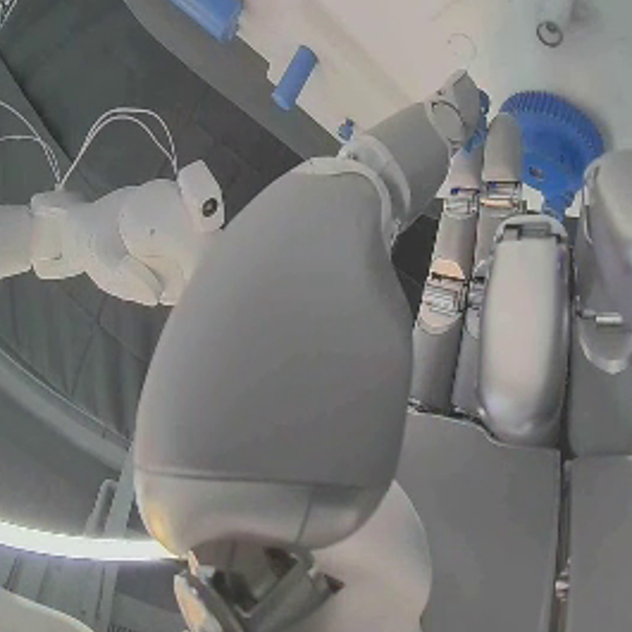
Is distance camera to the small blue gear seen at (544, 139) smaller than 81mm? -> no
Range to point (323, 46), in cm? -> around 18.0cm
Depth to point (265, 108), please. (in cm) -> around 52.3cm
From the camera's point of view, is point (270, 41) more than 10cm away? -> yes
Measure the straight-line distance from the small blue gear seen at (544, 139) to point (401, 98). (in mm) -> around 103mm
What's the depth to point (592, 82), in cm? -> around 7.9cm
